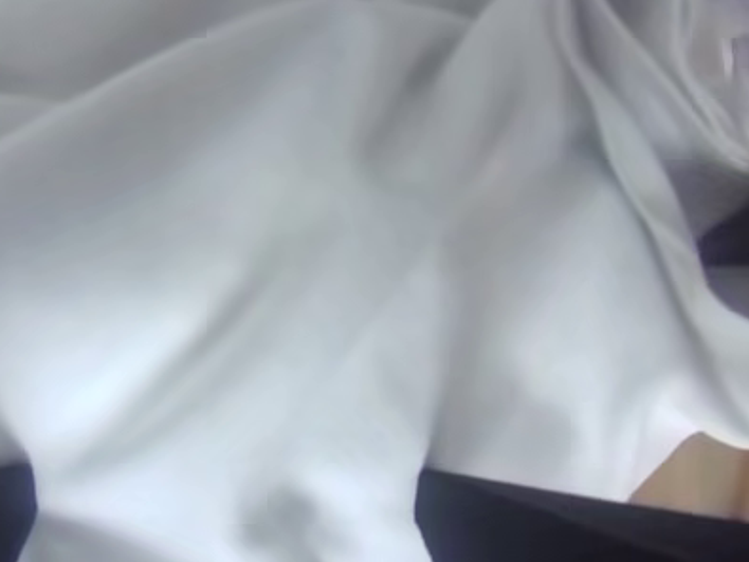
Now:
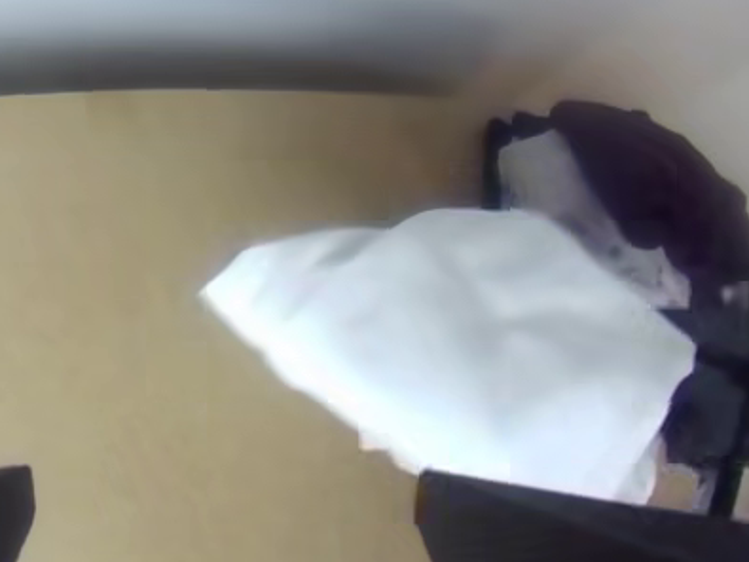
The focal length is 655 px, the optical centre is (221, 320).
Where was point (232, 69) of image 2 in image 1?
out of view
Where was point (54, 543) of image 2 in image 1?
out of view
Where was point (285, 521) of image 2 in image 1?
hidden
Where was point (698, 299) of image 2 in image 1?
out of view
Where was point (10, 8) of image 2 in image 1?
out of view
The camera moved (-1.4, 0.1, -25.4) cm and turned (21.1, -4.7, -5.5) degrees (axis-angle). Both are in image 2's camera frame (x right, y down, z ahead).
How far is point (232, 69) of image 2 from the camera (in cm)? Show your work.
Match in image 1: out of view, so can't triangulate
Estimated depth ≈ 66.2 cm
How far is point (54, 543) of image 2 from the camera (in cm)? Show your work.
Match in image 1: out of view, so can't triangulate
Estimated depth ≈ 31.4 cm
